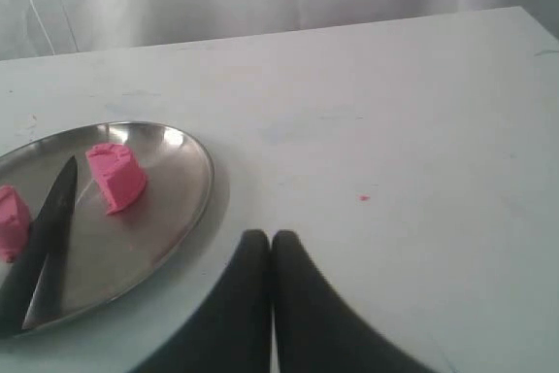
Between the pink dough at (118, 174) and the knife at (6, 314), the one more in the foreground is the knife.
